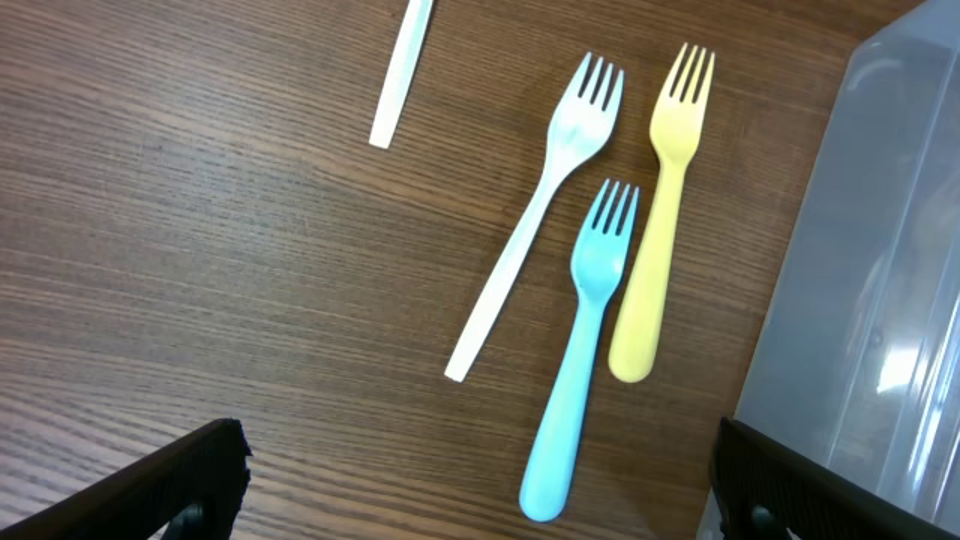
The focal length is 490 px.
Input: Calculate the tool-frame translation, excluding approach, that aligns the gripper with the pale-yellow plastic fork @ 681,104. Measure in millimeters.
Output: 97 mm right / 42 mm up
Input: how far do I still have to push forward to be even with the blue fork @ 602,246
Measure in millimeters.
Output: approximately 139 mm
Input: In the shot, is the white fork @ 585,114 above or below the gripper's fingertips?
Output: above
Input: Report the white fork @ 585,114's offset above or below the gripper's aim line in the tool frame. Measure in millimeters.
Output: 39 mm up
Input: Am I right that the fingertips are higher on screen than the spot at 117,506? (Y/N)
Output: Y
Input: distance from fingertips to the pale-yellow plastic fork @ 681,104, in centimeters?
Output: approximately 20.4 cm
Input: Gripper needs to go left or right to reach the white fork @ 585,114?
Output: right
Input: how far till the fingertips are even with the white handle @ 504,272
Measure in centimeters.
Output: approximately 13.2 cm
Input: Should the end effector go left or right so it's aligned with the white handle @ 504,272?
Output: right
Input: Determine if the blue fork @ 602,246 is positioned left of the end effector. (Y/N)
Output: N
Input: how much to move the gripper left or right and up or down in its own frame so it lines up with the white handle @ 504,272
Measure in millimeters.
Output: 12 mm right / 28 mm down
